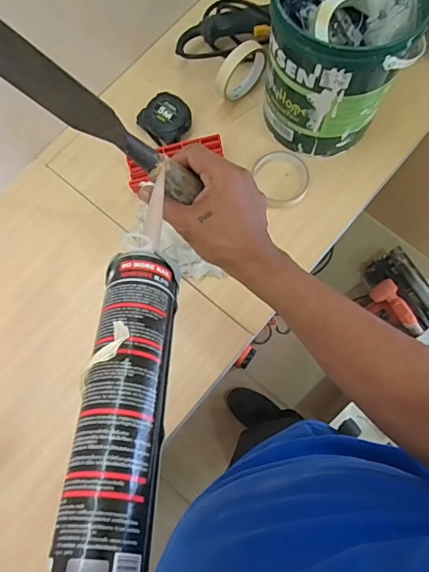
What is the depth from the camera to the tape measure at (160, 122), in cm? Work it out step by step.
Edge pixels: (149, 101), (184, 135)
Real span across the view ≈ 7.4 cm
Span in the image = √((184 - 149)² + (135 - 101)²) = 49 px
Focal length ≈ 450 px
Distance = focal length × real span / span in the image = 450 × 7.4 / 49 = 68.0 cm
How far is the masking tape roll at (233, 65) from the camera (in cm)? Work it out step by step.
Edge pixels: (259, 43), (223, 98)
Real span across the view ≈ 9.7 cm
Span in the image = √((259 - 223)² + (98 - 43)²) = 66 px
Distance = focal length × real span / span in the image = 450 × 9.7 / 66 = 66.1 cm
